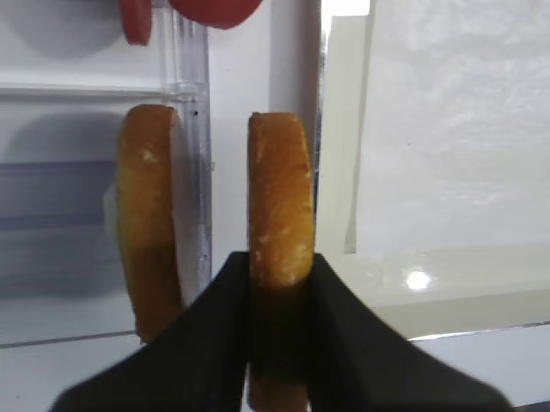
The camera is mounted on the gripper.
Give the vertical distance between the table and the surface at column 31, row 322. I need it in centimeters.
0.0

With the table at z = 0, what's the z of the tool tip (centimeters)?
12.1

